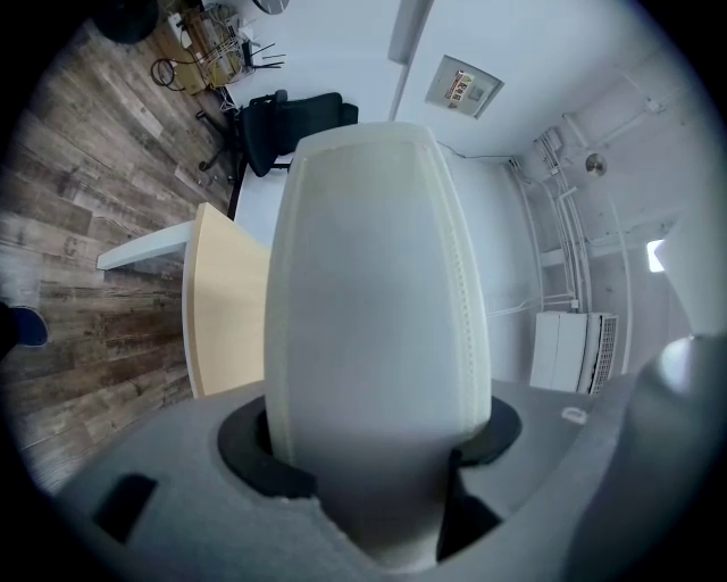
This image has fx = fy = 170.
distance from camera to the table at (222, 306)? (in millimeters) The camera is 313 mm from the table at (222, 306).
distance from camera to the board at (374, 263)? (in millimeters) The camera is 66 mm from the board at (374, 263).
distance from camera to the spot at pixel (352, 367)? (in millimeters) The camera is 61 mm from the spot at pixel (352, 367).
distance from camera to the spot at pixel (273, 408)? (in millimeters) The camera is 61 mm from the spot at pixel (273, 408).
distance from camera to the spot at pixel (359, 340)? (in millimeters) The camera is 62 mm from the spot at pixel (359, 340).
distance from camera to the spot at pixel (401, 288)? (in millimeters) The camera is 64 mm from the spot at pixel (401, 288).
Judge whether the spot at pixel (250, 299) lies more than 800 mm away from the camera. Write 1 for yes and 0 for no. 0
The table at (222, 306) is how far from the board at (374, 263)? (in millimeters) Estimated: 412 mm.
